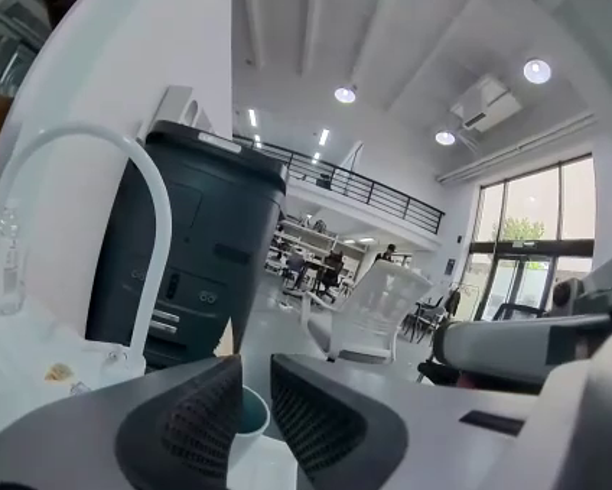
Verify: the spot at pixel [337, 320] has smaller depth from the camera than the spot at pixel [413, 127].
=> yes
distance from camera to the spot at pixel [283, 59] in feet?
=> 15.0 feet
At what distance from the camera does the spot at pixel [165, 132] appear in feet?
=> 1.6 feet
